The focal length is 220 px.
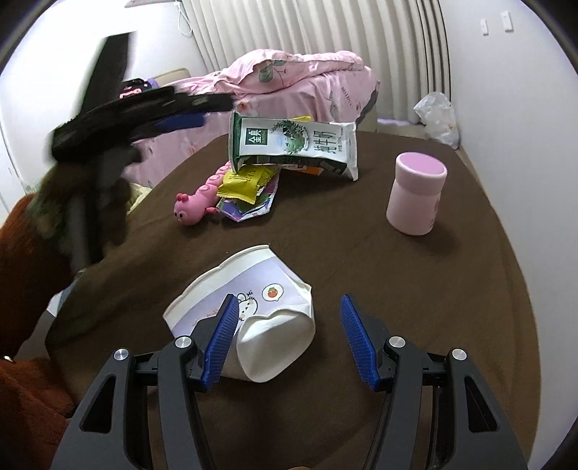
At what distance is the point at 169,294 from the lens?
18.2cm

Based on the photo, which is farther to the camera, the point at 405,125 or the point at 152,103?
the point at 405,125

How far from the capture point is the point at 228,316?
101 millimetres

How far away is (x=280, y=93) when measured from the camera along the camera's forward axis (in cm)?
47.5

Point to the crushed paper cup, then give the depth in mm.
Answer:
[252,318], 119 mm

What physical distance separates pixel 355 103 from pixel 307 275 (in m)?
0.863

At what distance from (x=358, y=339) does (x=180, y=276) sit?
17.4 cm

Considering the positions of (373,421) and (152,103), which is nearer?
(373,421)

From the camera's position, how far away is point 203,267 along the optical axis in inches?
7.89

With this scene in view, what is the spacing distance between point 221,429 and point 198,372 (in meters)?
0.085

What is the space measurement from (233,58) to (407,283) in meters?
2.903

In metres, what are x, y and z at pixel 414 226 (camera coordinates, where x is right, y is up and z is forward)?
(0.119, 0.015, 0.189)

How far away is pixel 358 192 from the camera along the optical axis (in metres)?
0.254

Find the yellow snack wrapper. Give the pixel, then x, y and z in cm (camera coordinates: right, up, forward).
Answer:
(241,182), at (-5.5, 6.8, 24.3)

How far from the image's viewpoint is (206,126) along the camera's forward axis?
620mm

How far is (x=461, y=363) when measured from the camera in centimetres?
5.4

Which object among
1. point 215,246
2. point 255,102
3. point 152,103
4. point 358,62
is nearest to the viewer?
point 152,103

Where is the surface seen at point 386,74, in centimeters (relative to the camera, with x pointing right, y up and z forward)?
(90.7, 157.4, 150.0)

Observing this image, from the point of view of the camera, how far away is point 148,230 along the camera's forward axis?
0.847 ft
